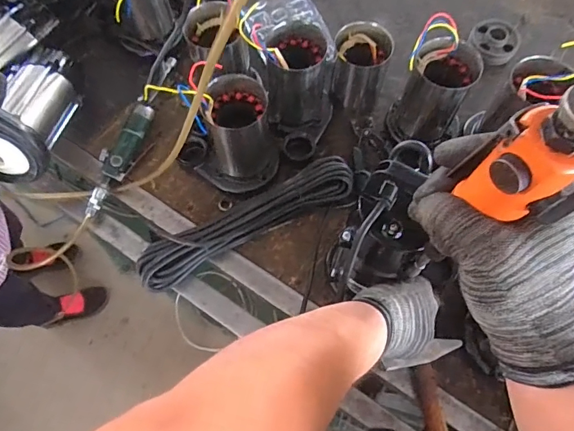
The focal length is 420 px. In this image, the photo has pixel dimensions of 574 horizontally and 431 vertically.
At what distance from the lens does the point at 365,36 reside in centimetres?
70.0

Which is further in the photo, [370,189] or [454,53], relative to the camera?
[454,53]

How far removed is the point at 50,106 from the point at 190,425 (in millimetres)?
629

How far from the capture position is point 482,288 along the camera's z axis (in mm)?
243

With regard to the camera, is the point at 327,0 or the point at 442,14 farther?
the point at 327,0

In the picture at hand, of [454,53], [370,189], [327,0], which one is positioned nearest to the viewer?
[370,189]

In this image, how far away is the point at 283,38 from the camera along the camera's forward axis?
649 millimetres

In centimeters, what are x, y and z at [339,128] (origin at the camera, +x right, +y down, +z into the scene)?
(9.3, -15.6, 75.4)

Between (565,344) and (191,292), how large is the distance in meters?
0.520

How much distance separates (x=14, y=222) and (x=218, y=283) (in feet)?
2.057

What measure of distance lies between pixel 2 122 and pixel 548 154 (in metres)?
0.644

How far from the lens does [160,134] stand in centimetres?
72.7

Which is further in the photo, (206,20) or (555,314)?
(206,20)

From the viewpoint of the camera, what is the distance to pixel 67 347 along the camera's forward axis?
1.361 m

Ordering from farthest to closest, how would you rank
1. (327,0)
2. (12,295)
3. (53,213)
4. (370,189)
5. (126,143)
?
(53,213) > (12,295) > (327,0) > (126,143) > (370,189)

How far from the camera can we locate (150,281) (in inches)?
23.97

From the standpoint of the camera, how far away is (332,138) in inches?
29.36

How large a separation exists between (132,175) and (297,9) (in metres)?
0.447

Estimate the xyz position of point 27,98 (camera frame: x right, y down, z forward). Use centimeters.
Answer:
(-39.6, -17.8, 64.2)

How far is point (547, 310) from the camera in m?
0.241

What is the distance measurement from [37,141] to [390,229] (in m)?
0.522

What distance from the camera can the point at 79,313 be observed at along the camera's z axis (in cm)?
135.1

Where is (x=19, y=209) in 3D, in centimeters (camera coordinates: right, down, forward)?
(-95.4, -2.2, 150.2)
